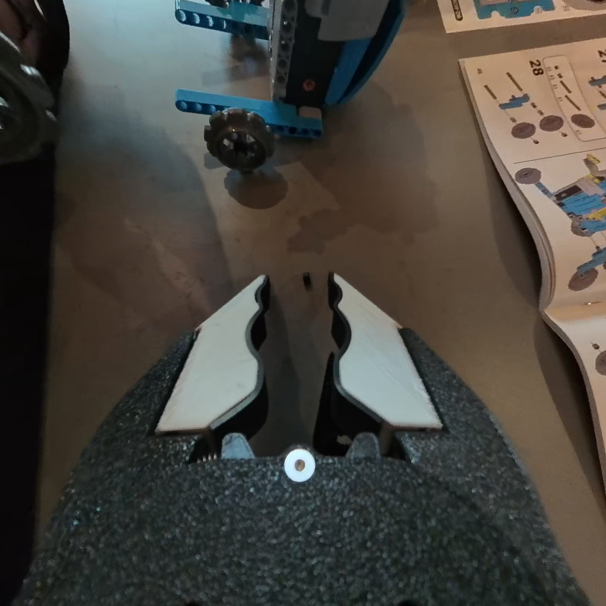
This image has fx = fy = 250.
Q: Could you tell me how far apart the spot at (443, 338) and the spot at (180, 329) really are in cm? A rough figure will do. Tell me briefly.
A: I get 16 cm.
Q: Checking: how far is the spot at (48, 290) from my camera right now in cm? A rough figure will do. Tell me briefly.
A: 16 cm or so.
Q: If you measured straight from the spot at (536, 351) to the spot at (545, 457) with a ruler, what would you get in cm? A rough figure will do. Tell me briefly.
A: I get 6 cm.
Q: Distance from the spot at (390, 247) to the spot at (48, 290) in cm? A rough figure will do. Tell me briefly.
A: My estimate is 21 cm.
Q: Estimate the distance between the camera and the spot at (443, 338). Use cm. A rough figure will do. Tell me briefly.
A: Maybe 15 cm.
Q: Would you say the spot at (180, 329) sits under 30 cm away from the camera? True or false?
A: true
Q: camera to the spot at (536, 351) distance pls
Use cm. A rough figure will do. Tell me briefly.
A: I'd estimate 15 cm.
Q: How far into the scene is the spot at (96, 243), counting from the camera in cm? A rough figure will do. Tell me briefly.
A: Close to 16 cm.
